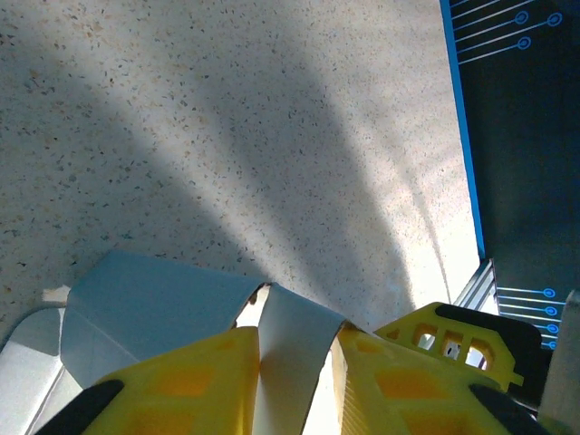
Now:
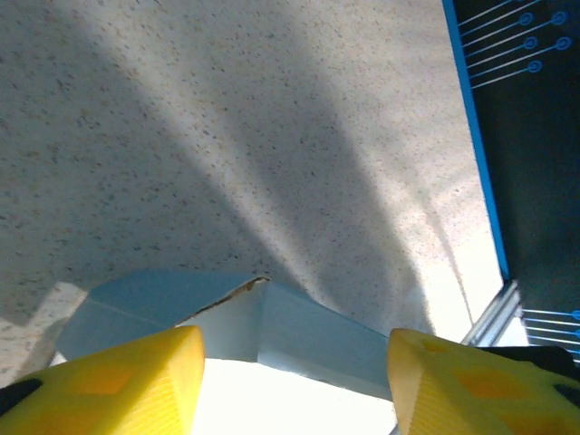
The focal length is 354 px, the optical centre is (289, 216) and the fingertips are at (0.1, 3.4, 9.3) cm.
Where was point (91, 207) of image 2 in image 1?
[48, 190]
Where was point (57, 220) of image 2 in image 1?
[3, 207]
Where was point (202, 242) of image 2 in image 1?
[181, 229]
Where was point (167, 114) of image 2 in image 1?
[138, 80]
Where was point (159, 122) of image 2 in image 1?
[128, 89]
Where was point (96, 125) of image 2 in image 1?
[50, 90]
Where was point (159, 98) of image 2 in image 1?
[127, 60]
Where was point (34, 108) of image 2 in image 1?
out of view
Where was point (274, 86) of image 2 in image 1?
[260, 52]
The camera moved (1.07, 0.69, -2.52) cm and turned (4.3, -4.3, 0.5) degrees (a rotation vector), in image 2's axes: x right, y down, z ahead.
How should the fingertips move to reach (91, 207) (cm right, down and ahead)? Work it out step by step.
Match in image 1: (48, 190)
Lens distortion: small
With the camera's turn undone = (48, 190) rotated by (-4.3, 4.3, -0.5) degrees = (85, 219)
Parallax in y = 219 - 207 = 12 px
Pixels from centre = 219 - 216 = 3 px
Depth = (focal length · move down - pixels from centre · move ahead) / parallax = (354 · 0.69 - 3 · (-2.52)) / 12 = (244.26 - (-7.56)) / 12 = 251.82 / 12 = 21.0 cm
Right of the camera ≈ -11.9 cm
Down from the camera ≈ -0.6 cm
From the fingertips = (right, down, depth) - fingertips = (-11.9, -0.6, 21.0) - (0.1, 3.4, 9.3) = (-12.0, -4.0, 11.7) cm
Between the fingers? no
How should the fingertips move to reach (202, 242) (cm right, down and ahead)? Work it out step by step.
Match in image 1: (181, 229)
Lens distortion: small
With the camera's turn undone = (181, 229) rotated by (-4.3, 4.3, -0.5) degrees = (209, 256)
Parallax in y = 256 - 242 = 14 px
Pixels from centre = 256 - 216 = 40 px
Depth = (focal length · move down - pixels from centre · move ahead) / parallax = (354 · 0.69 - 40 · (-2.52)) / 14 = (244.26 - (-100.8)) / 14 = 345.06 / 14 = 24.6 cm
Right of the camera = (x - centre x) · depth / focal length = (202 - 289) · 24.6 / 354 = -6.0 cm
Down from the camera = (y - centre y) · depth / focal length = (242 - 216) · 24.6 / 354 = 1.8 cm
From the fingertips = (right, down, depth) - fingertips = (-6.0, 1.8, 24.6) - (0.1, 3.4, 9.3) = (-6.1, -1.6, 15.3) cm
Between the fingers? no
